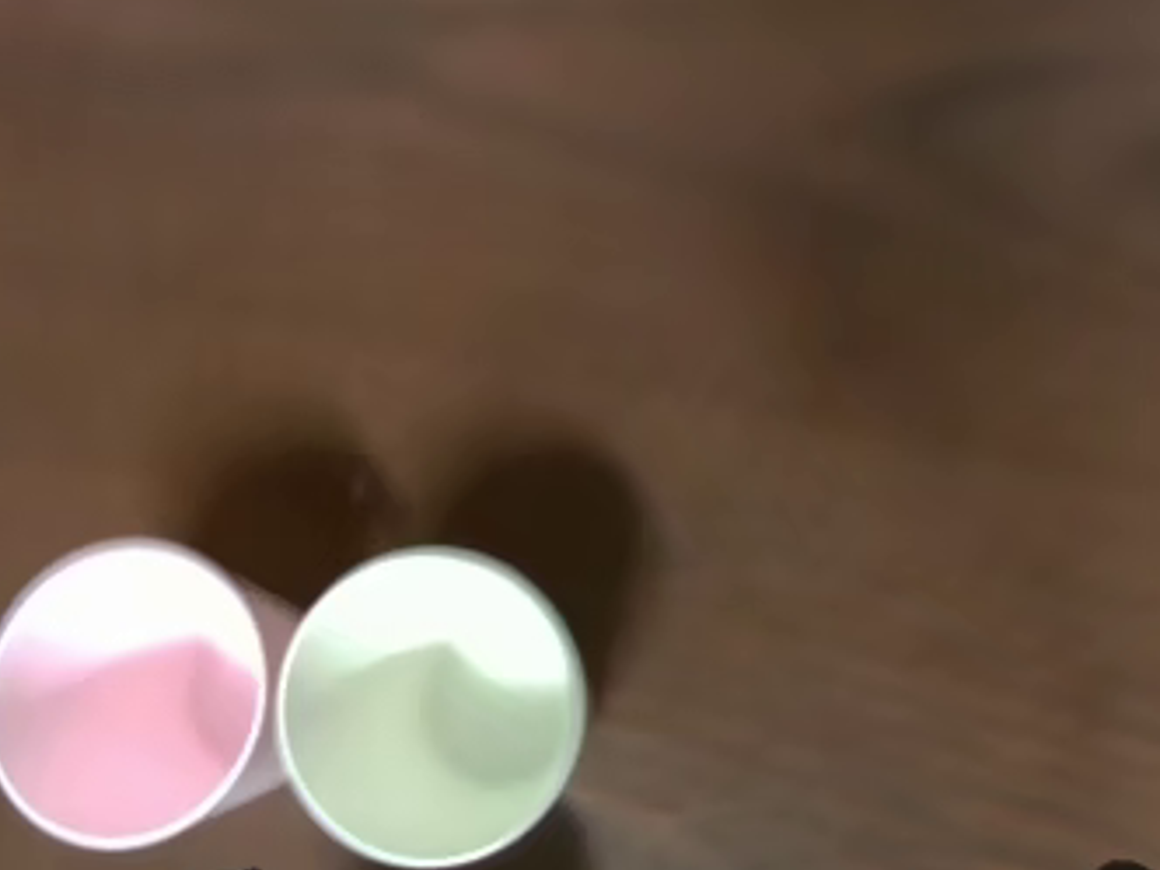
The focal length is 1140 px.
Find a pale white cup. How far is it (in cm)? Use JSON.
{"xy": [428, 683], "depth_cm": 32.3}
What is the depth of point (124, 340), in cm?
39.8
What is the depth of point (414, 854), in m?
0.276
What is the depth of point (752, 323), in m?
0.376
